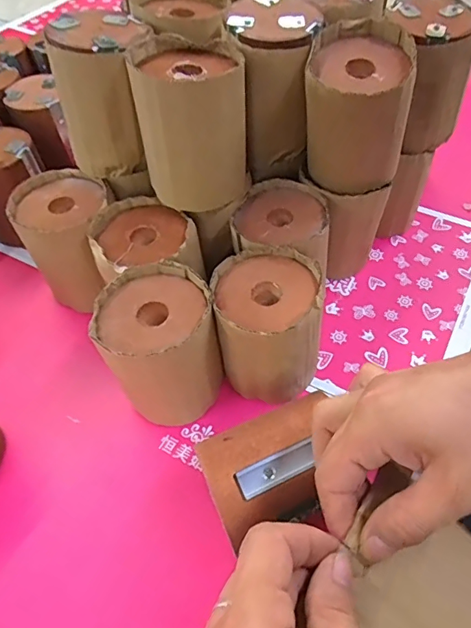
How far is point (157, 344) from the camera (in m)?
0.339
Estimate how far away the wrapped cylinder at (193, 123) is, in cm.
39.4
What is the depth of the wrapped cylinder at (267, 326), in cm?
39.7
